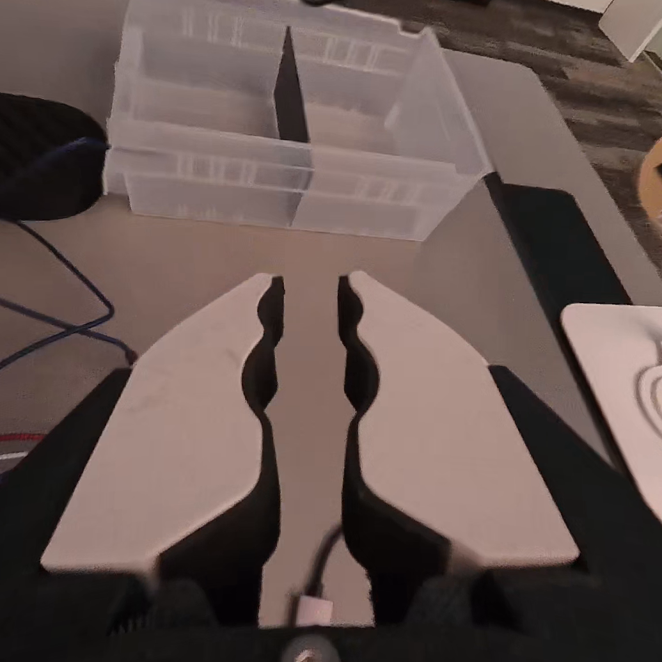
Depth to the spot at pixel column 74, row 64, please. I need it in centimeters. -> 48.5 centimeters.
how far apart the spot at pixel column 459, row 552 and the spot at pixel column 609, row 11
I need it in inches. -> 153.5 inches.
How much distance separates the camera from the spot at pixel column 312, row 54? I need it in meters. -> 0.511 meters.
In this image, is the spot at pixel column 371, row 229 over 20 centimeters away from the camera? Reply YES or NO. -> YES.
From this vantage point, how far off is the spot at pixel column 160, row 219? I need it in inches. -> 16.4 inches.
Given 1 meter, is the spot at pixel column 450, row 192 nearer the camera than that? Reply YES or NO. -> YES.
